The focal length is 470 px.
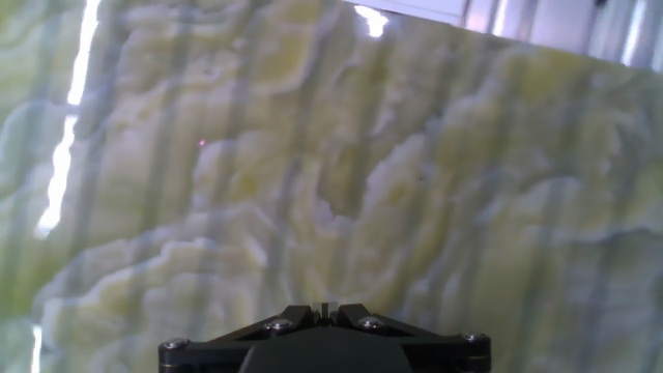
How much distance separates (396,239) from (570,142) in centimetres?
12.0

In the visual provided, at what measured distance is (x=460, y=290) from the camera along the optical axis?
0.952ft

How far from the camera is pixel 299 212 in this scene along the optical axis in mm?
288

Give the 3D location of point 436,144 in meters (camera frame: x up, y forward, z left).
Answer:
(0.023, 0.285, -0.062)

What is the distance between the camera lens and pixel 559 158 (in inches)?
11.22

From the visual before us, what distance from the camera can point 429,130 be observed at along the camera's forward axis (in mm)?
285

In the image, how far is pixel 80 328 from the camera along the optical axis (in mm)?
293

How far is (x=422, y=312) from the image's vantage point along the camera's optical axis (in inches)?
11.46

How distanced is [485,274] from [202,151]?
0.189 meters

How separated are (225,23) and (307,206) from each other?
0.396ft

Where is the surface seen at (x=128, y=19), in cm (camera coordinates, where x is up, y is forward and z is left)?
(9.8, 28.2, 12.3)

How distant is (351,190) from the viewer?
28.7 cm

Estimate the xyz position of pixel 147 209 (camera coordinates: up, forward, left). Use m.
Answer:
(-0.017, 0.289, 0.115)

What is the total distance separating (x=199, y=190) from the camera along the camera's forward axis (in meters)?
0.288

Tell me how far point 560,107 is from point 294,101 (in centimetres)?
16.1

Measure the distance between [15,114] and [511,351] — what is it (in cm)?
33.8

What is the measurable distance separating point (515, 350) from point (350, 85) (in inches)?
7.59

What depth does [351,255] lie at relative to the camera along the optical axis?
289mm
